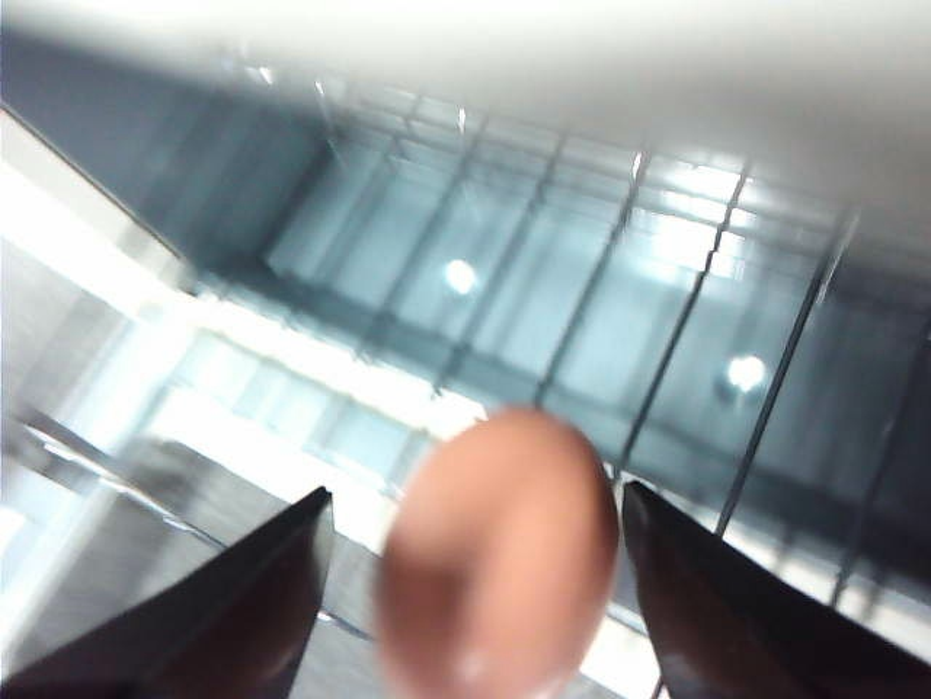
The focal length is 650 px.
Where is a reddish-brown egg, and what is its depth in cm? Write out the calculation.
Pixel: (492, 593)
Edge pixels: (384, 554), (616, 554)
Apparent size = 616 - 384 = 232 px
Physical size: about 4.1 cm
Distance from the camera = focal length * physical size / apparent size = 650 * 4.1 / 232 = 11.5 cm
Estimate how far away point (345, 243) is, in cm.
26.6
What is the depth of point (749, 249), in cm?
22.7
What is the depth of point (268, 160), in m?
0.250
